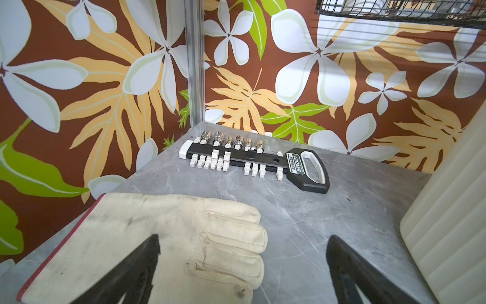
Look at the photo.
- How distant is the beige glove located at (210, 231) from the gripper fingertips? Use inches.
= 5.8
